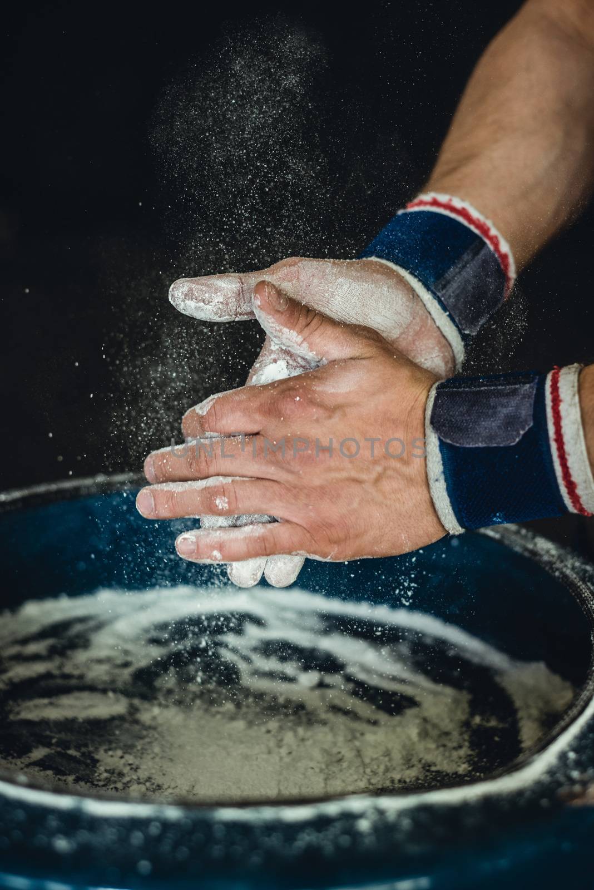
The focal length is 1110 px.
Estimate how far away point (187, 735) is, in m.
0.541
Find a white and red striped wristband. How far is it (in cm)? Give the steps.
Pixel: (448, 263)
Endpoints: (409, 204), (485, 320)
Span in the image = √((485 - 409)² + (320 - 204)²) = 139 px
Real span ≈ 8.3 cm
Distance = focal length × real span / span in the image = 1110 × 8.3 / 139 = 66.3 cm
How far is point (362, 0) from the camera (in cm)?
76.2
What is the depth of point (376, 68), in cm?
76.3
